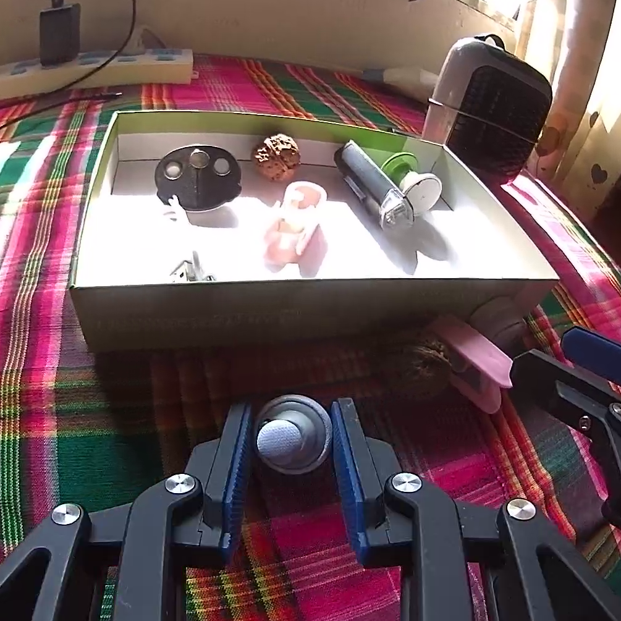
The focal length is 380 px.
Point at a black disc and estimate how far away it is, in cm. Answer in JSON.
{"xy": [197, 178], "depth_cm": 18.9}
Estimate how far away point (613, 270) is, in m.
0.317
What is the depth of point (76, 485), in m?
0.101
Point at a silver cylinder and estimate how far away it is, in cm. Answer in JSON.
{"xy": [375, 191], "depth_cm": 21.1}
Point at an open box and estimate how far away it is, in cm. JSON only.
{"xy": [310, 308], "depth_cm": 14.0}
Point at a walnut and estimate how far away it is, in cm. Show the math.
Position in the image: (276, 157)
Opposite edges: (261, 175), (295, 141)
Apparent size = √((295 − 261)² + (175 − 141)²) = 48 px
Physical size ≈ 2.8 cm
Distance = focal length × physical size / apparent size = 380 × 2.8 / 48 = 22.2 cm
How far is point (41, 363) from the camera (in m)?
0.123
